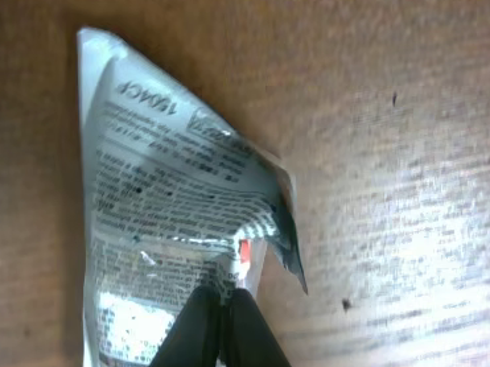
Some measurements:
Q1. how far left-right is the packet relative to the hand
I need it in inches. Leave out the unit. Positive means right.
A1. -0.3

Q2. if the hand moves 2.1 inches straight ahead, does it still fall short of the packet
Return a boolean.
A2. False

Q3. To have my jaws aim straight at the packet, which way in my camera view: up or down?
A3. up

